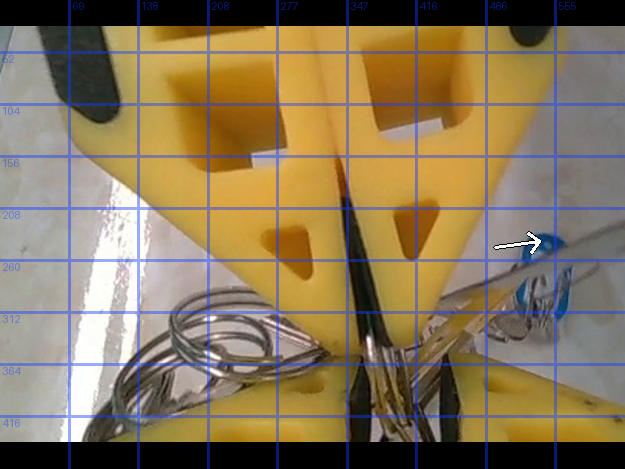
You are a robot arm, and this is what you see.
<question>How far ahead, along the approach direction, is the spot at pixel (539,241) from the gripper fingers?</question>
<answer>About 16.2 centimetres</answer>
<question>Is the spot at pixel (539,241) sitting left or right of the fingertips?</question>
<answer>Right</answer>
